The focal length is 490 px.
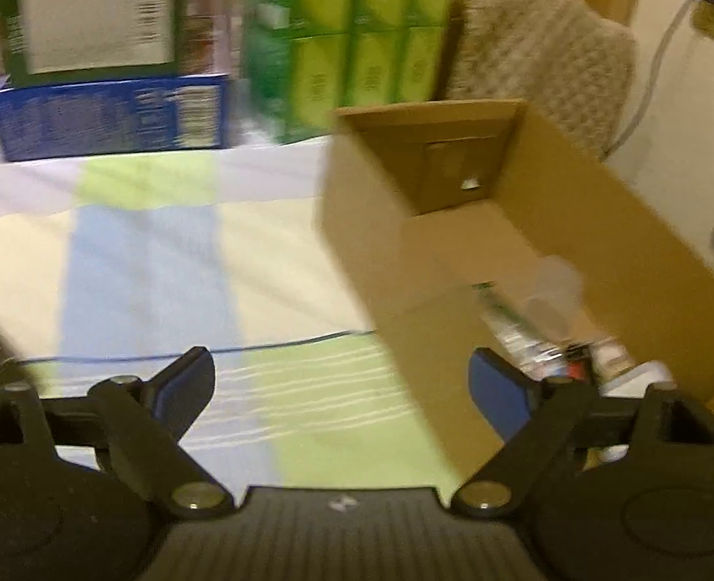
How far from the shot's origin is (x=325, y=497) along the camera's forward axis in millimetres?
64

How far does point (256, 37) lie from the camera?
488 mm

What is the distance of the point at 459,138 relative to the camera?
1.433ft

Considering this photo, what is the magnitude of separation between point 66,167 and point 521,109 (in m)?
0.486

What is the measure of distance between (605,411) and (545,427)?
0.057 ft

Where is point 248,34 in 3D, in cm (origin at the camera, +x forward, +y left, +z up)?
(49.4, 12.3, 28.9)

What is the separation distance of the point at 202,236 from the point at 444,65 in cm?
45.2

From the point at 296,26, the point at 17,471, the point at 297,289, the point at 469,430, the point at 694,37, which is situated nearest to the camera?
the point at 17,471

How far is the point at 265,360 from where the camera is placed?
1.179ft

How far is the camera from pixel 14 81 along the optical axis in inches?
15.09

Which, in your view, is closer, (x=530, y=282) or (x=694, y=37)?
(x=530, y=282)

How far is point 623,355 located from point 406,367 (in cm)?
22.0

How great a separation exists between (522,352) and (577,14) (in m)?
0.633

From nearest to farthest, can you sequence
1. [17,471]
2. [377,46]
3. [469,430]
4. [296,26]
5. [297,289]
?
[17,471] → [469,430] → [297,289] → [296,26] → [377,46]

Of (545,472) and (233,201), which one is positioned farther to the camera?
(233,201)

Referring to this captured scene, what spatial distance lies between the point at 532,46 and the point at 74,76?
655 millimetres

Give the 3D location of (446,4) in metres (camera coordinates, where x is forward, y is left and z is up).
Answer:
(0.545, -0.118, 0.363)

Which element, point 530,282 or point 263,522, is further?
point 530,282

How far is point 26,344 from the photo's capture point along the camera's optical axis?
1.046ft

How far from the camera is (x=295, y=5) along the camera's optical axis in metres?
0.431

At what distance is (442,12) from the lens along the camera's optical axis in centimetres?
55.0

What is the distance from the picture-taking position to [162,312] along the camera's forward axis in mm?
367

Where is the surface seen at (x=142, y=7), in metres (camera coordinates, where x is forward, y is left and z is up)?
(0.376, 0.205, 0.264)
